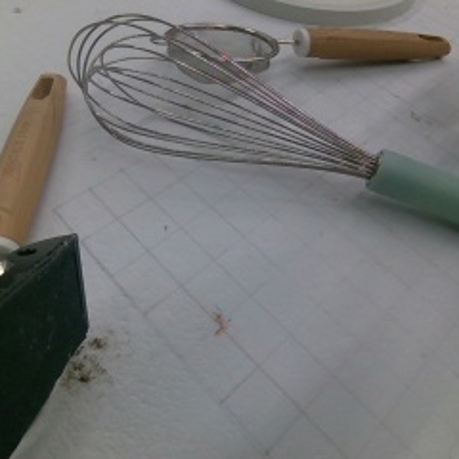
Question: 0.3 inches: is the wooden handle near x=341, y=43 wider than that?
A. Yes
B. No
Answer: A

